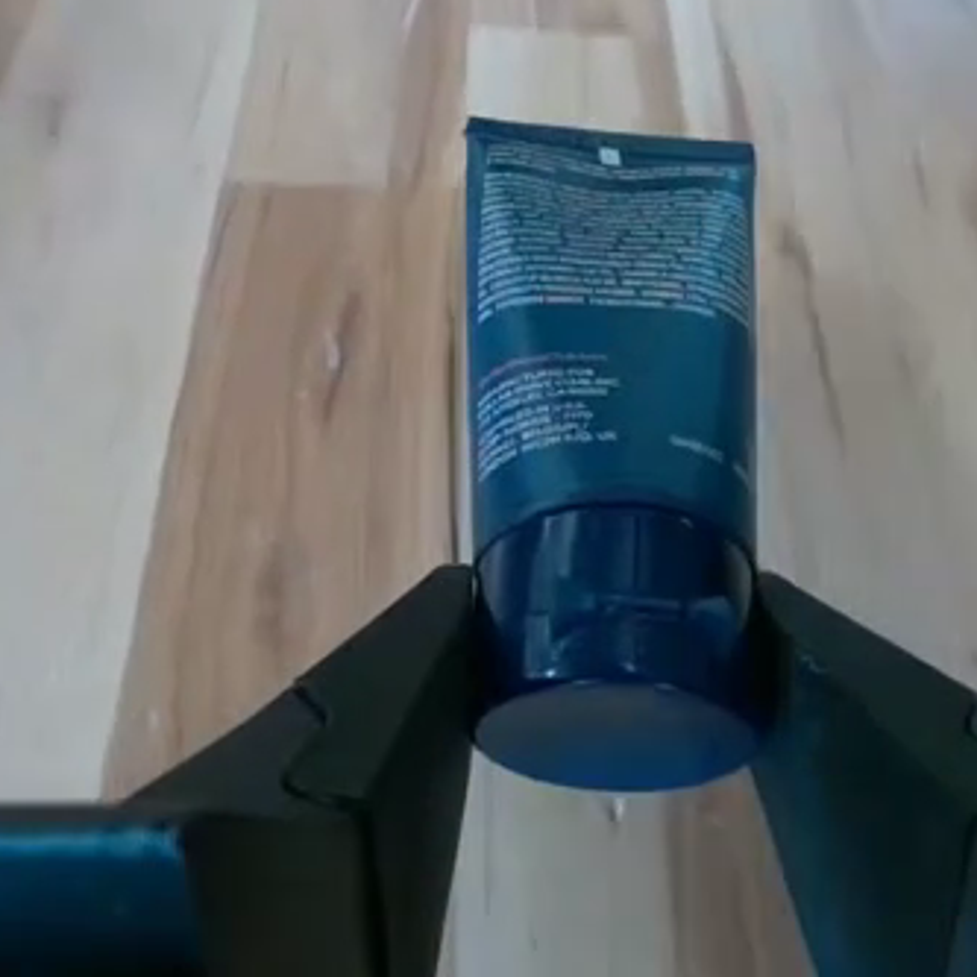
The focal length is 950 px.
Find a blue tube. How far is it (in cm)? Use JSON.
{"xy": [608, 212], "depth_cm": 12.9}
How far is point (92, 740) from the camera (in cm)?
11.9
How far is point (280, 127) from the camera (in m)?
0.179
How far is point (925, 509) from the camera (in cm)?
14.7
